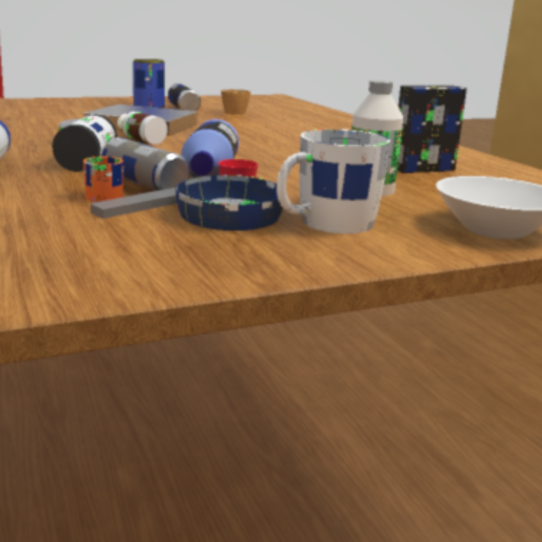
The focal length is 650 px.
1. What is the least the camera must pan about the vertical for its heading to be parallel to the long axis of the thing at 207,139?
1°.
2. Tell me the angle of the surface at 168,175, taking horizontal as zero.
90°.
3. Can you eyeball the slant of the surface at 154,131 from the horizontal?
90°.
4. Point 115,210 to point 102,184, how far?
5.8 centimeters.
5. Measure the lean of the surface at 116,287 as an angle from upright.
90°.
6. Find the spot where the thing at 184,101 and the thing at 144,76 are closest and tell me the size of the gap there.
1.2 centimeters.
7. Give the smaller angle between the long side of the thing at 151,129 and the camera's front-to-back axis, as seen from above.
47°.
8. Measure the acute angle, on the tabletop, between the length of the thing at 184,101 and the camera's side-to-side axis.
71°.
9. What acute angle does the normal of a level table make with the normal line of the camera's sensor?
68°.
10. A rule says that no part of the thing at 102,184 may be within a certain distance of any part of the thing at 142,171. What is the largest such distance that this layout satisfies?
2.5 centimeters.
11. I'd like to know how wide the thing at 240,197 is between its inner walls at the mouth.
12.2 centimeters.
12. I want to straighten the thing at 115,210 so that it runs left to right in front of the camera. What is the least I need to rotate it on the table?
45°.
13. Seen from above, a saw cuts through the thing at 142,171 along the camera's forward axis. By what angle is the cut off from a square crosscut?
45°.
